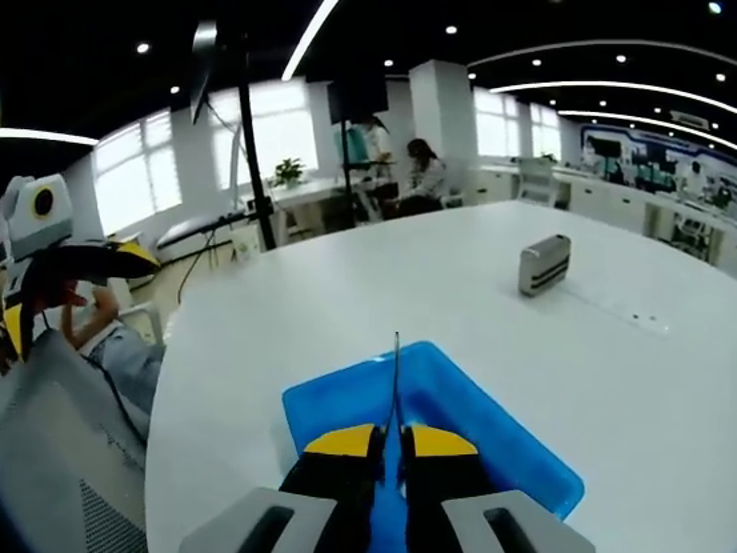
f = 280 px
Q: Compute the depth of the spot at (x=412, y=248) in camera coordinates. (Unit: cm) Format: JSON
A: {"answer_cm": 57}
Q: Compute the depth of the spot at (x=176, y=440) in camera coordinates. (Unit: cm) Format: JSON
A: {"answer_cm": 19}
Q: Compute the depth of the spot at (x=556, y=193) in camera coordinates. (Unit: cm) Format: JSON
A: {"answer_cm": 219}
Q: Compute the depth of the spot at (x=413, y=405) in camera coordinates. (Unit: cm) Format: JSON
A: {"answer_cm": 21}
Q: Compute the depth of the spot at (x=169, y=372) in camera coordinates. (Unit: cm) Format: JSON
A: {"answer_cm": 28}
